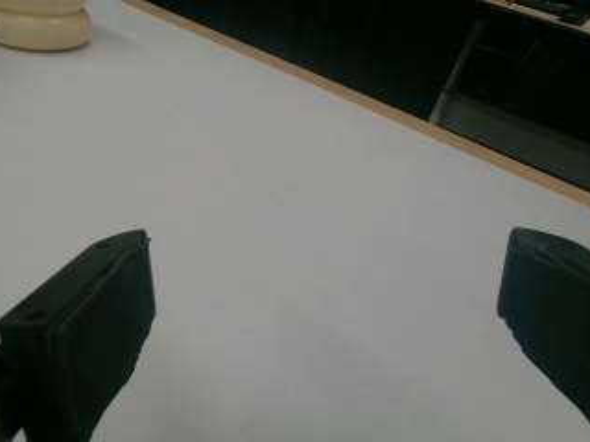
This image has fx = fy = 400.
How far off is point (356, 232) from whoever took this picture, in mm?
~267 mm
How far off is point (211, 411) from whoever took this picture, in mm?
~155 mm
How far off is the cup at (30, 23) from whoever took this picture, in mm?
~359 mm
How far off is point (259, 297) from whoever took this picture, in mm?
~205 mm
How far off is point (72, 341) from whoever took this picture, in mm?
~60 mm
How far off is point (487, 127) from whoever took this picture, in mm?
~1679 mm
